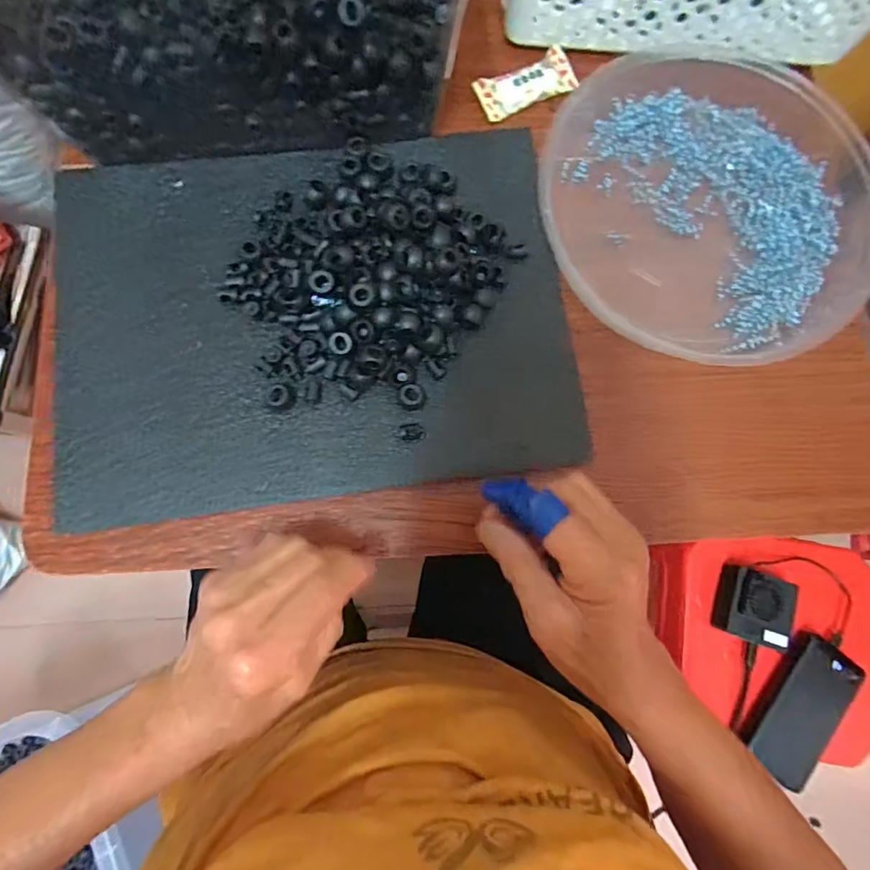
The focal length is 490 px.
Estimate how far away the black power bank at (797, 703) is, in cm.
53.2
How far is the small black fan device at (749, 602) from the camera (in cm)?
54.8
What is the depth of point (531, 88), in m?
0.361
